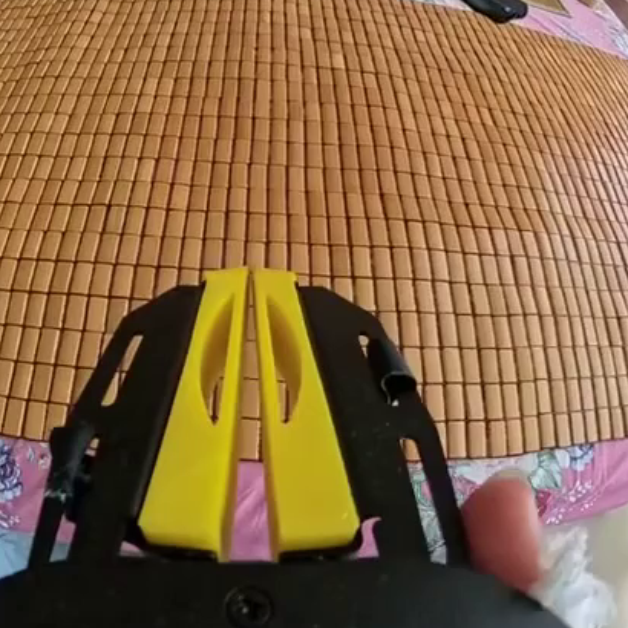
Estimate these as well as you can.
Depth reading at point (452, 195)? The depth of point (452, 195) is 0.520m.
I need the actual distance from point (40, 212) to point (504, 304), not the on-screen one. The distance from point (40, 212) to point (504, 304) is 0.544m.
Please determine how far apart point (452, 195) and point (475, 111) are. In the real scene, point (452, 195) and point (475, 111) are separated by 0.188m, point to point.
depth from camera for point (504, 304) In this image, the depth of point (504, 304) is roughly 0.476m.
